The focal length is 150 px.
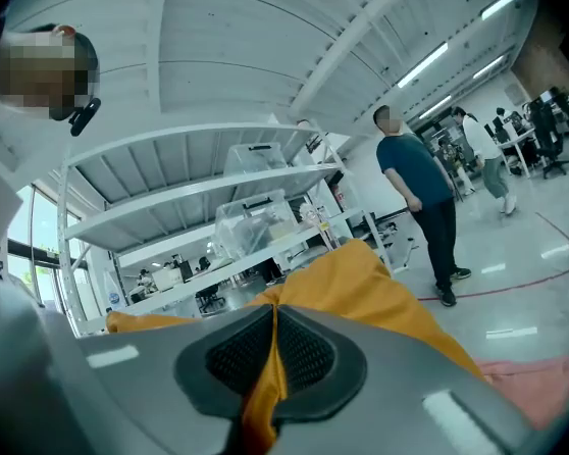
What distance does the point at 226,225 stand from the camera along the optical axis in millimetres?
760

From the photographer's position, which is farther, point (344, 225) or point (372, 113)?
point (372, 113)

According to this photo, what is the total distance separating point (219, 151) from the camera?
110.2 centimetres

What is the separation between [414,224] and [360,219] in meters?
1.516

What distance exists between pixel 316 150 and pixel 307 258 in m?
3.845

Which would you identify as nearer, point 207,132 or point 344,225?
point 207,132

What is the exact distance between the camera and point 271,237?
33.63 inches

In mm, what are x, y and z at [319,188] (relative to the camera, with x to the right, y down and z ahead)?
(413, -460, 1754)

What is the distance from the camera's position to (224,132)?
933 mm

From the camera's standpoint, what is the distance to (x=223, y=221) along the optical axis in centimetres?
77.4

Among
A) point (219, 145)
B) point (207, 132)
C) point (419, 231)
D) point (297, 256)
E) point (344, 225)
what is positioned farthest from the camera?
point (419, 231)

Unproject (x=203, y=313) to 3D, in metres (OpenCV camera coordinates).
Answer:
(-1.765, 1.904, 2.854)

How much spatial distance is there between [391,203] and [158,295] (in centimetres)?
507.2

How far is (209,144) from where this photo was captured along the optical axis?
0.975 metres

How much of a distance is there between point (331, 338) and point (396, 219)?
4.889 metres

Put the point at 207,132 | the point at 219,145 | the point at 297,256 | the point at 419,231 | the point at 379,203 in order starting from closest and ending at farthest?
the point at 207,132 < the point at 219,145 < the point at 297,256 < the point at 419,231 < the point at 379,203

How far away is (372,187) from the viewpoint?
420.5 cm

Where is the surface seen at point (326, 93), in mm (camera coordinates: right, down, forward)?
(735, -2245, 2067)

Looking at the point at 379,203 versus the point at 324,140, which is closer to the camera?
the point at 324,140

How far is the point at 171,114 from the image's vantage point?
122.0 centimetres

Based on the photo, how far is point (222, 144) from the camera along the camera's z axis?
1046mm

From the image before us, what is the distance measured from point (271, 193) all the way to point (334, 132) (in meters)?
2.909

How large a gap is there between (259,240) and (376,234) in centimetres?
104.2
